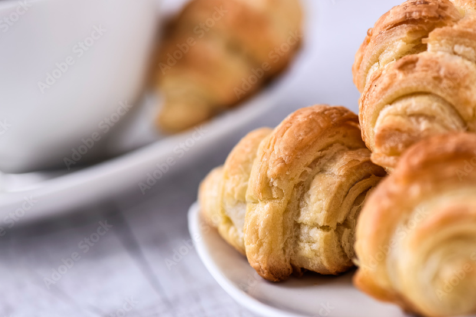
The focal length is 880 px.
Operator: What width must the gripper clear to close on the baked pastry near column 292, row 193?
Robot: About 0.05 m across.
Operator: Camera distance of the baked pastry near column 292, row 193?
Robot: Close to 0.30 m.
